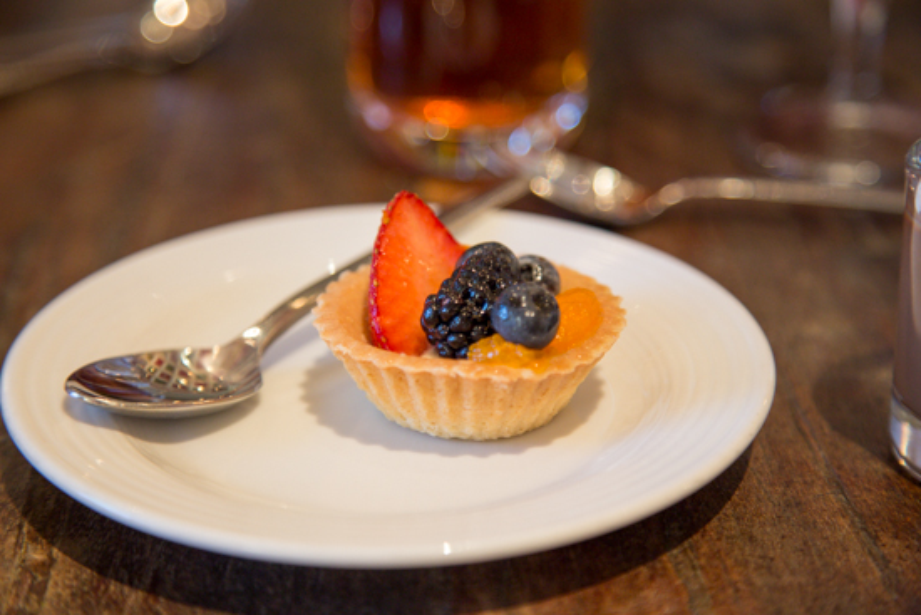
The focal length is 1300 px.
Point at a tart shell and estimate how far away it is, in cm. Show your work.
Position in the image: (451, 377)
Edges: (334, 354), (581, 381)
Size in the image = √((581 − 334)² + (381 − 354)²) = 248 px
Physical size ≈ 5.5 cm
Depth = focal length × physical size / size in the image = 1300 × 5.5 / 248 = 28.8 cm
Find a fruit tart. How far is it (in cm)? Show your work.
Position in the image: (463, 330)
Edges: (319, 300), (600, 357)
Size in the image = √((600 − 319)² + (357 − 300)²) = 287 px
Physical size ≈ 6.4 cm
Depth = focal length × physical size / size in the image = 1300 × 6.4 / 287 = 29.0 cm
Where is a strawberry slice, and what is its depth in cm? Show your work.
Position in the image: (407, 272)
Edges: (394, 351), (419, 198)
Size in the image = √((419 − 394)² + (351 − 198)²) = 155 px
Physical size ≈ 3.6 cm
Depth = focal length × physical size / size in the image = 1300 × 3.6 / 155 = 30.2 cm
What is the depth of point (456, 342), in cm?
28.8
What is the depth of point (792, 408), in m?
0.31
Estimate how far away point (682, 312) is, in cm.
32.0
